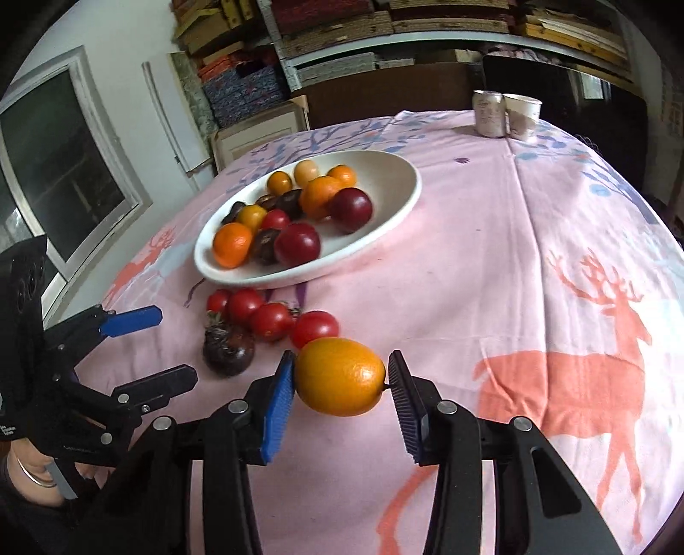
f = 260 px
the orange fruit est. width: 38mm.
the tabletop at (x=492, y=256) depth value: 187mm.
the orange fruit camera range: 100mm.
